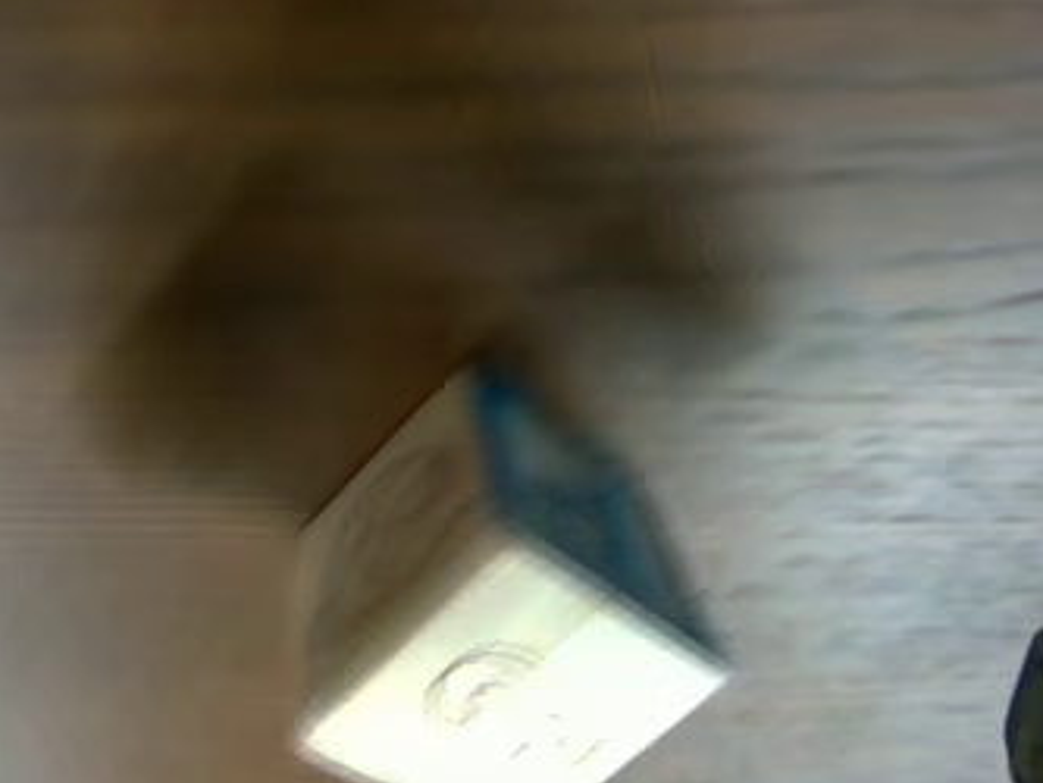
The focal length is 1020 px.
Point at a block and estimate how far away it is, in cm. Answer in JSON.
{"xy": [512, 653], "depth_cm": 8.9}
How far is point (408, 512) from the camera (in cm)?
9.9
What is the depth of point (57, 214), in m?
0.098
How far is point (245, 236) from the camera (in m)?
0.100
